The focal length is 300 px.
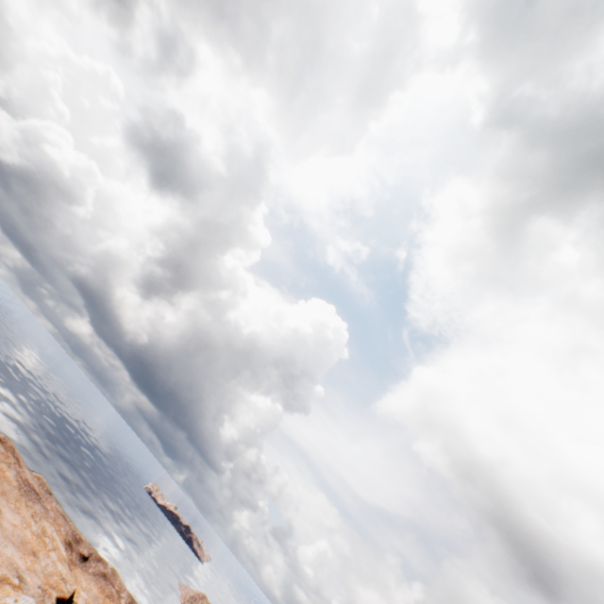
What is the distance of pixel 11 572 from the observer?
20406 mm

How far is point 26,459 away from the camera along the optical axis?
62531 mm

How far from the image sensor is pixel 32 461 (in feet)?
211

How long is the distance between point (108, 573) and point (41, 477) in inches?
585

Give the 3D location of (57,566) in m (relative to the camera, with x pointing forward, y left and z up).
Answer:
(25.89, 21.00, -22.69)

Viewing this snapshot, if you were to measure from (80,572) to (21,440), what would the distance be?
50560 mm

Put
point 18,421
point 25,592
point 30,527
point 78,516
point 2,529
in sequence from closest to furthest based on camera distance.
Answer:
point 25,592
point 2,529
point 30,527
point 78,516
point 18,421

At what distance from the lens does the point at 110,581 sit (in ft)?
119

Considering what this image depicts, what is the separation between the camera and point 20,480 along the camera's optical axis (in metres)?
27.8

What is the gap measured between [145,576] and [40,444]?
136 feet

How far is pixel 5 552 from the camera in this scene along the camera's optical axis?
21078 millimetres

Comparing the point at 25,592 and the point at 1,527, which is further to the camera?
the point at 1,527

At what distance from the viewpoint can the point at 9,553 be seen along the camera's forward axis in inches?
845

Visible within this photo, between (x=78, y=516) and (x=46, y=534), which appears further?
(x=78, y=516)

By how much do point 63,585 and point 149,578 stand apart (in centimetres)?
6930

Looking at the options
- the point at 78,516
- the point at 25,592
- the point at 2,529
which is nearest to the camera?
the point at 25,592

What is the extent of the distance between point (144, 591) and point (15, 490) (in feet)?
208

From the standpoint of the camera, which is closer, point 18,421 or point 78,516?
point 78,516

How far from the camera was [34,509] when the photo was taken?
28.1m

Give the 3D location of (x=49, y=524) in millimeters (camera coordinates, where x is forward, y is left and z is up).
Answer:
(29250, 24451, -21526)

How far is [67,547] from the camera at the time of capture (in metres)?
32.2

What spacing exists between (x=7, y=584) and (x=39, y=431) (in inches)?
3168

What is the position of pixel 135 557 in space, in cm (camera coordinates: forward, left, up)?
(7644, 4216, -6461)
